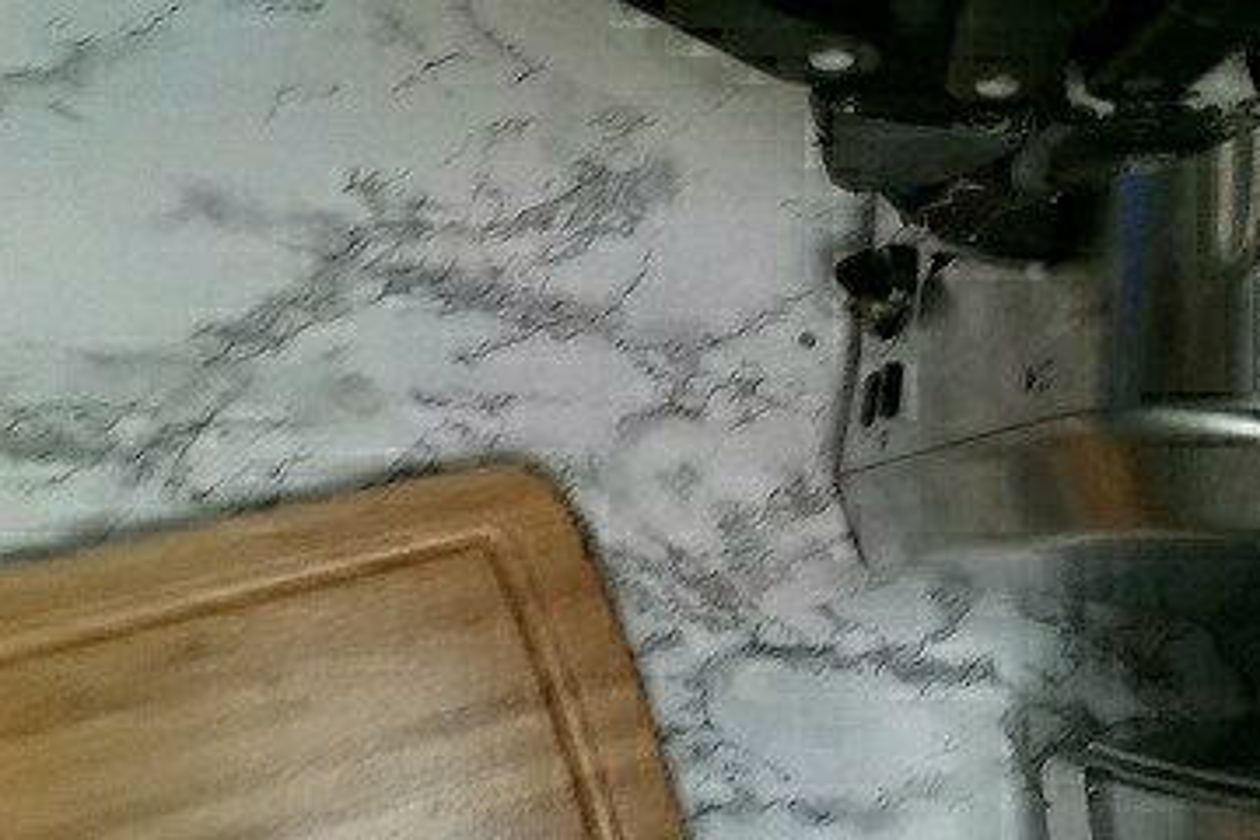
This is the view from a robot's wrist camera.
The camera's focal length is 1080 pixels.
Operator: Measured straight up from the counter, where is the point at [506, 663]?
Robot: Approx. 0.018 m.
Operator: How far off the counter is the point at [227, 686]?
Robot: Approx. 0.019 m.
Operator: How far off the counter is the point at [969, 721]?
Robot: Approx. 0.000 m.
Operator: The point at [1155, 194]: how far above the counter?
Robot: Approx. 0.161 m.
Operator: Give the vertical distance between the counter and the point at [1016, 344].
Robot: Approx. 0.130 m.
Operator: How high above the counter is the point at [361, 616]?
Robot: Approx. 0.018 m.
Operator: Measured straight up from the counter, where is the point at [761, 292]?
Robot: Approx. 0.000 m.
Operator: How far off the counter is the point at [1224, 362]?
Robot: Approx. 0.168 m.
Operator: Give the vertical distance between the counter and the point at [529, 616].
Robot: Approx. 0.017 m.
